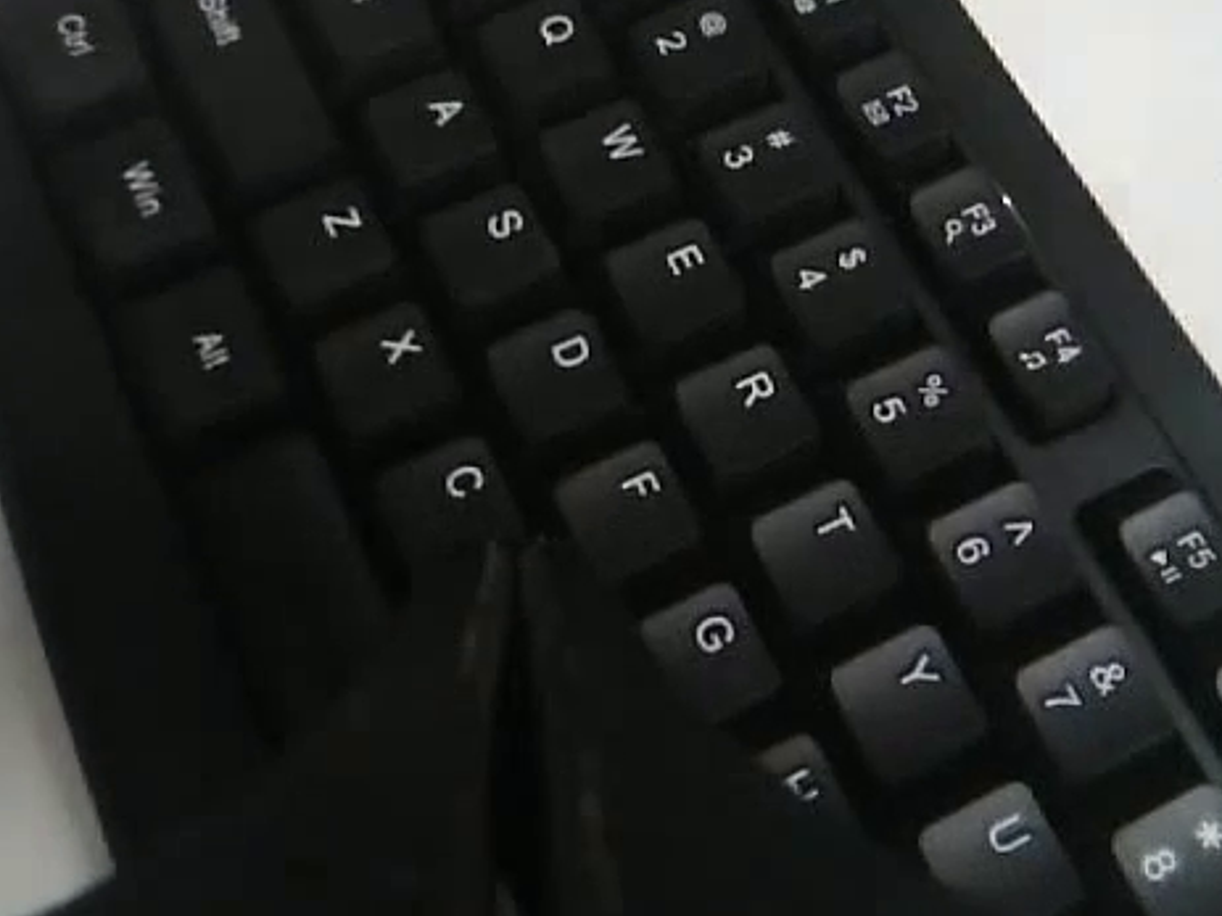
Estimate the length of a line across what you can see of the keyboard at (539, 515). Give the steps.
Real span ≈ 14.8 cm
Edge pixels: (51, 659), (1178, 328)
Span in pixels = √((1178 - 51)² + (659 - 328)²) = 1175 px
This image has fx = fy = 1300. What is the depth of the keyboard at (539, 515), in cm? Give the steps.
Distance from the camera = focal length · real span / span in pixels = 1300 · 14.8 / 1175 = 16.4 cm
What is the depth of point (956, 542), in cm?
15.7
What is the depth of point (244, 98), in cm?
17.5
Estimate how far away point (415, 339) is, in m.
0.164
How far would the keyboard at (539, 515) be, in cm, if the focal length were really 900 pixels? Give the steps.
Distance from the camera = focal length · real span / span in pixels = 900 · 14.8 / 1175 = 11.3 cm
